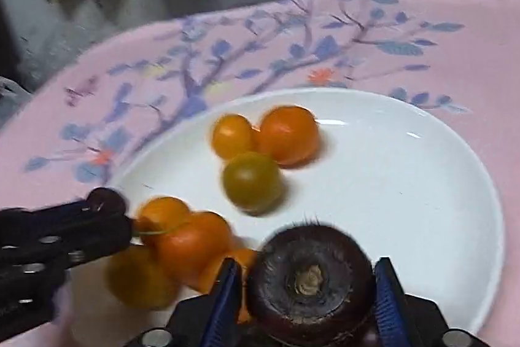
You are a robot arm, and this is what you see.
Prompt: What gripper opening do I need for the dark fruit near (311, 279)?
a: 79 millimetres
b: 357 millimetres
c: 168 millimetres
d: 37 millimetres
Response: d: 37 millimetres

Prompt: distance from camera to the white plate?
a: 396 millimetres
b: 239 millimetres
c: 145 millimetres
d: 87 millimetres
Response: b: 239 millimetres

